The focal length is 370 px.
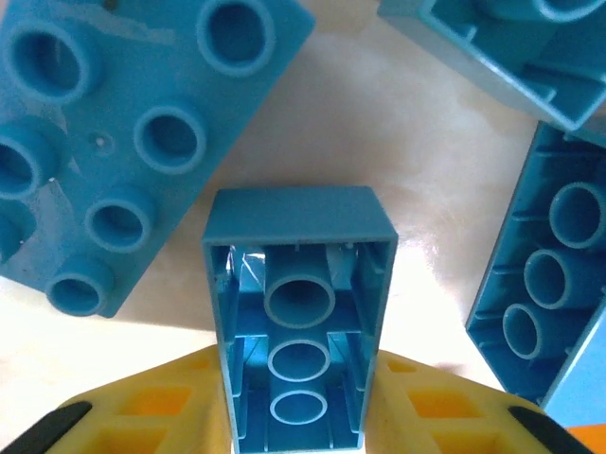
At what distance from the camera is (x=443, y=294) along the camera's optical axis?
0.337 feet

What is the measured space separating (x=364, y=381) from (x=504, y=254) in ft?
0.16

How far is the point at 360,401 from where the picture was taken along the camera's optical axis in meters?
0.08

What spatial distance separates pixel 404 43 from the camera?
0.225ft

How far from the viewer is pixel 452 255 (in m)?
0.10

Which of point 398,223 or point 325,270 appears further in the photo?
point 398,223

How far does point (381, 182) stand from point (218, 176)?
0.04 m

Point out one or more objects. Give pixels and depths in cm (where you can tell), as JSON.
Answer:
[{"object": "broad light blue studded plate", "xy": [114, 143], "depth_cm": 5.3}, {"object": "light blue rectangular brick", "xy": [298, 284]}]

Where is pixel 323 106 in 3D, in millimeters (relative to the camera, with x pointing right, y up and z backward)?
(5, 24, -73)

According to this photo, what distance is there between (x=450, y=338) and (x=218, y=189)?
8.3 centimetres

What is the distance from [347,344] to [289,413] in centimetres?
2.2

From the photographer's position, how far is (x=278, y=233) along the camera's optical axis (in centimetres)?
6.1

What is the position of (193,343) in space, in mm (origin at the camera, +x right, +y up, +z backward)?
(-29, -32, -103)

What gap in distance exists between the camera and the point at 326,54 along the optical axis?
68 mm

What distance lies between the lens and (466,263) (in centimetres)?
9.8

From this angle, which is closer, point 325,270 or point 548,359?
point 325,270

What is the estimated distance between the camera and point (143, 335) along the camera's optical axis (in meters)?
0.10

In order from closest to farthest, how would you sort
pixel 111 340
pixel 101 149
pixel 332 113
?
pixel 101 149 → pixel 332 113 → pixel 111 340
